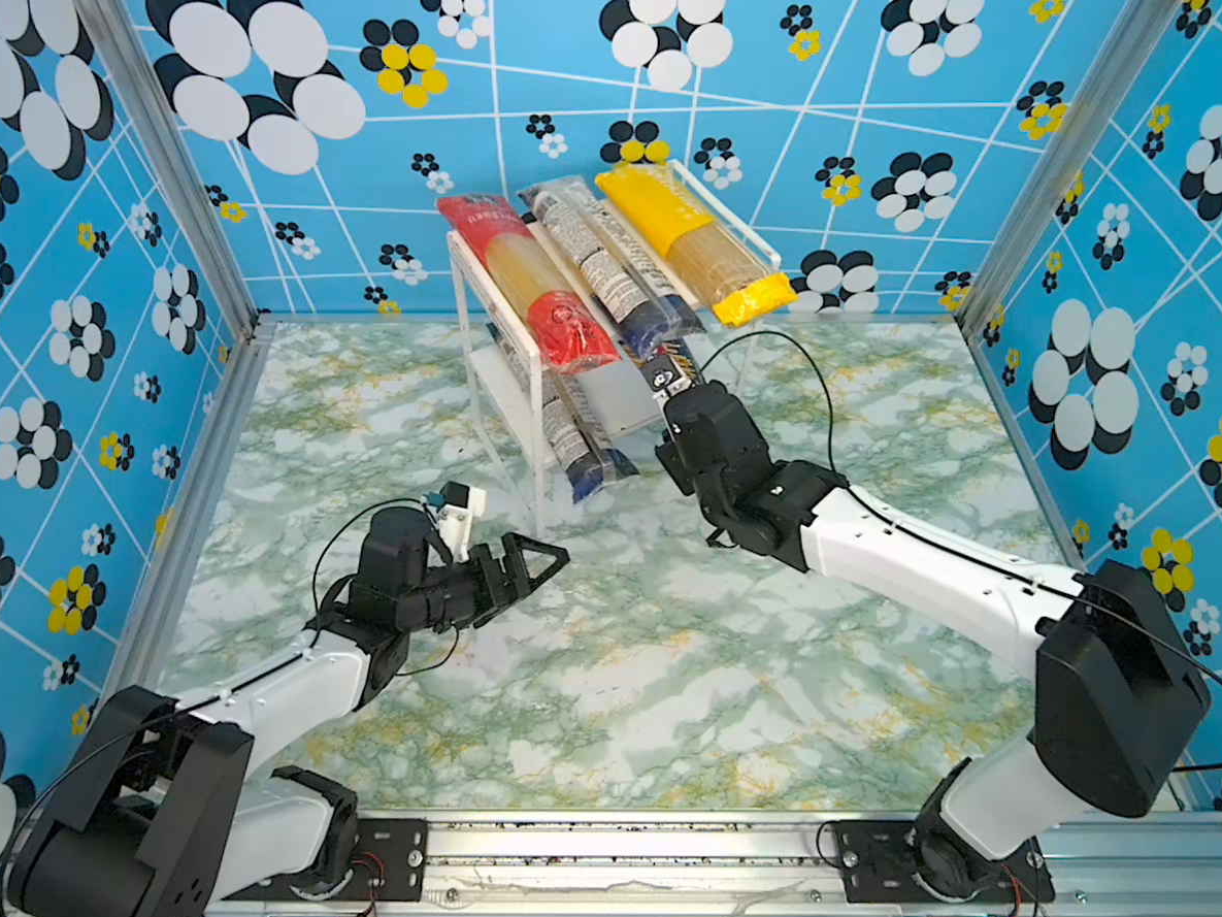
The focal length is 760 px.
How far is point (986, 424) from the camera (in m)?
1.091
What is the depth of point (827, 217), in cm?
112.3
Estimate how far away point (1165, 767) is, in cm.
44.7
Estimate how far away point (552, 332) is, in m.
0.694
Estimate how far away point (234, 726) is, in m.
0.470
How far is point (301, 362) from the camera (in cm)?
117.5
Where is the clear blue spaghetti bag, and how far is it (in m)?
(571, 218), 0.813 m
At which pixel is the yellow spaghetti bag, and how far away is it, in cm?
(712, 248), 78.0 cm
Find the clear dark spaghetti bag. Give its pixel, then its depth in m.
(578, 431), 0.846 m
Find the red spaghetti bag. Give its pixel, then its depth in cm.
(568, 335), 68.3 cm
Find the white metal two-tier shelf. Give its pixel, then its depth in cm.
(499, 384), 89.3 cm
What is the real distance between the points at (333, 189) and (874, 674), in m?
0.946
